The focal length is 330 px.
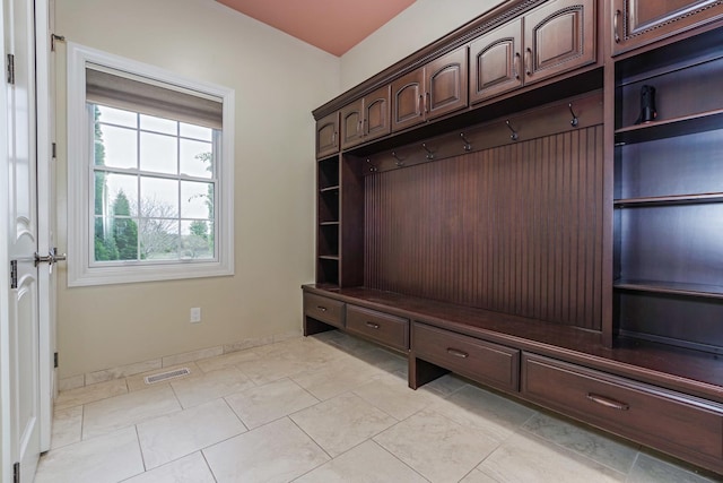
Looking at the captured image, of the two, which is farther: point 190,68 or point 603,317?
point 190,68

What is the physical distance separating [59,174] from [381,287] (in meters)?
2.65

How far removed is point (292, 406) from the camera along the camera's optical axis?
6.89ft

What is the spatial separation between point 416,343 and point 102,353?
7.67 feet

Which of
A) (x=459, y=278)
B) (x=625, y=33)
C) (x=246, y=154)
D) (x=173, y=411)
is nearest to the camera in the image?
(x=625, y=33)

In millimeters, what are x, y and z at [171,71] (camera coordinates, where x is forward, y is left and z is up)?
(2738, 1584, 1410)

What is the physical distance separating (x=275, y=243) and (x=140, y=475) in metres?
2.14

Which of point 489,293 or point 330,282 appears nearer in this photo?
point 489,293

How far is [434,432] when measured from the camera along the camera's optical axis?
1833 millimetres

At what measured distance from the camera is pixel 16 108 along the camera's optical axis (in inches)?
48.3

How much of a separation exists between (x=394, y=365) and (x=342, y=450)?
1.16 meters

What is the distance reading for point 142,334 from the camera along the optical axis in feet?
8.66

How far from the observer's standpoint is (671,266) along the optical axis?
1.67 metres

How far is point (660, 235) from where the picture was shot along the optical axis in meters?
1.71

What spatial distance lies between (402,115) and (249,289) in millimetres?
2112

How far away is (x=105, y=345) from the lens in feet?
8.14

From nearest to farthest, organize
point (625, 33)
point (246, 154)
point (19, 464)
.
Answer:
point (19, 464) → point (625, 33) → point (246, 154)

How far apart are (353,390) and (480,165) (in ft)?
6.17

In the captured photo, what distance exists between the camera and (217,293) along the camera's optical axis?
118 inches

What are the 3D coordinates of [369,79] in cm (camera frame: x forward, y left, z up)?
(286, -7, 140)

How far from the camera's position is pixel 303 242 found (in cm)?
358

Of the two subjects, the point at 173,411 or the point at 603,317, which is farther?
the point at 173,411

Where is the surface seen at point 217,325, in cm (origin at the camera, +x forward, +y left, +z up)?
(300, 131, -76)
